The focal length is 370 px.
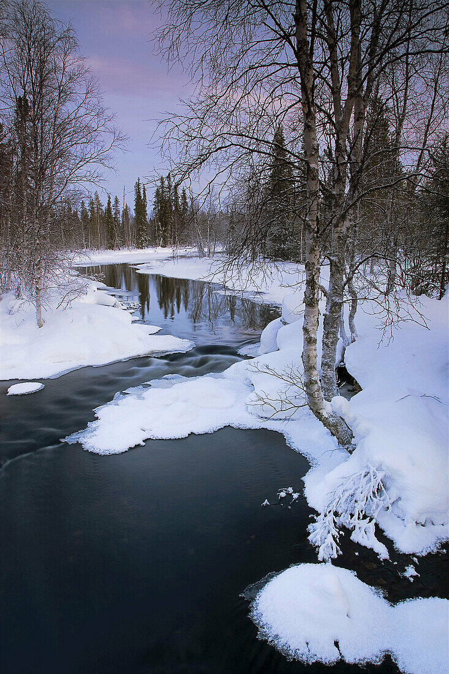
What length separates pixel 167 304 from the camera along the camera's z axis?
2333cm

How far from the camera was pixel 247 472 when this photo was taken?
616 cm

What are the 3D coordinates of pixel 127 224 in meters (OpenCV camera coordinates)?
(-17.65, -20.37, 66.75)

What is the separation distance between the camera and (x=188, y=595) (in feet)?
13.0

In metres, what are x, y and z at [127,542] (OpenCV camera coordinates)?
(-1.24, 2.62, 4.70)

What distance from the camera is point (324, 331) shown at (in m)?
5.72

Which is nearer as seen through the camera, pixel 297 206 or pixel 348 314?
pixel 297 206

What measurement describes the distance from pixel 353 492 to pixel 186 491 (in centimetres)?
244

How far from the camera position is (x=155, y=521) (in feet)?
16.5

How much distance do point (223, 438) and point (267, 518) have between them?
90.9 inches

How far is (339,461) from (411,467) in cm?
163

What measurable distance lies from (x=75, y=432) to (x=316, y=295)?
214 inches

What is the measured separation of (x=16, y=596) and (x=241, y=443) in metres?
4.09

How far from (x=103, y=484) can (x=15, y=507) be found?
1.21 metres

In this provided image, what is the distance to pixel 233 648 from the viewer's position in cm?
344

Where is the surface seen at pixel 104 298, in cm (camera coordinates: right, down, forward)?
(-703, -228, 2158)

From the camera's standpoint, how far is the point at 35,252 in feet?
36.5

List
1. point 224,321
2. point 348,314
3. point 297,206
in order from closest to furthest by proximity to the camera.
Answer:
point 297,206 → point 348,314 → point 224,321

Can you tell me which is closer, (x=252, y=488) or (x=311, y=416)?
(x=252, y=488)

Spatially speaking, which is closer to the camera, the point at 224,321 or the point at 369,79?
the point at 369,79

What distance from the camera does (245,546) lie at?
15.1ft

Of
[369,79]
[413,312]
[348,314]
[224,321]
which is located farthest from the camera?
[224,321]

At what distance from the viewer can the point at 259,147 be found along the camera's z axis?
16.1 feet
